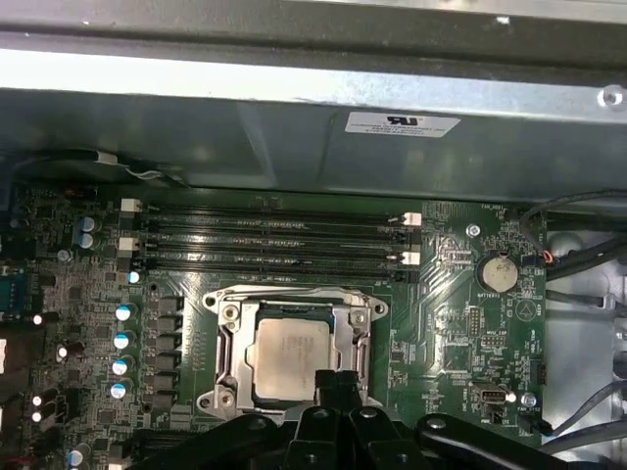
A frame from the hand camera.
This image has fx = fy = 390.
Quick one: how much further out is pixel (347, 350) than pixel (248, 19)? [inches]
Answer: 5.5
